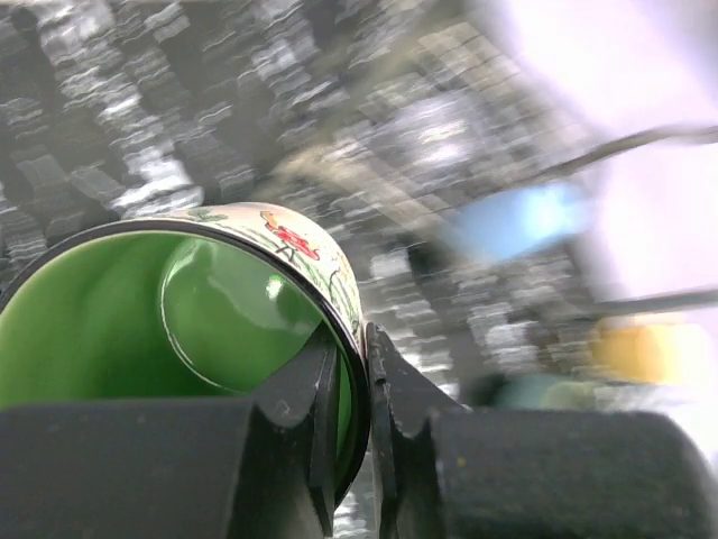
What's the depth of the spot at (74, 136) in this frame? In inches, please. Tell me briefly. The depth of the spot at (74, 136) is 14.3 inches.
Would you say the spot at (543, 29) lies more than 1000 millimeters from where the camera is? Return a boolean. False
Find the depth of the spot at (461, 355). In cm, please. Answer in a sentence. The distance between the lens and the spot at (461, 355) is 51.6 centimeters.
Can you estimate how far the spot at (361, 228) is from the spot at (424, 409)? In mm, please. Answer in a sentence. The estimated distance from the spot at (361, 228) to the spot at (424, 409) is 411 millimeters.
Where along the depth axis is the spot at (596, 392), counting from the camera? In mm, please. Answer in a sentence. In camera coordinates, the spot at (596, 392) has a depth of 617 millimeters.
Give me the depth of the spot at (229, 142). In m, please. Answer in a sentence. In this image, the depth of the spot at (229, 142) is roughly 0.425 meters.
